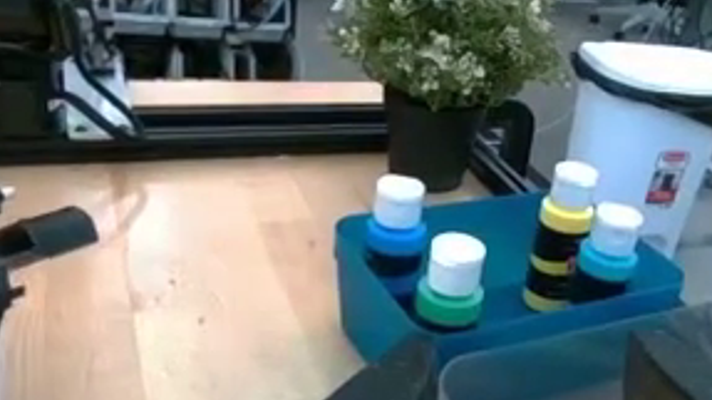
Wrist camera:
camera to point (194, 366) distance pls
roughly 45.2 centimetres
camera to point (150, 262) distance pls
roughly 54.3 centimetres
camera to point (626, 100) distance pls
roughly 198.9 centimetres
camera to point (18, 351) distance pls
roughly 45.2 centimetres
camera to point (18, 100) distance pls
roughly 62.7 centimetres
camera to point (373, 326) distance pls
roughly 44.0 centimetres
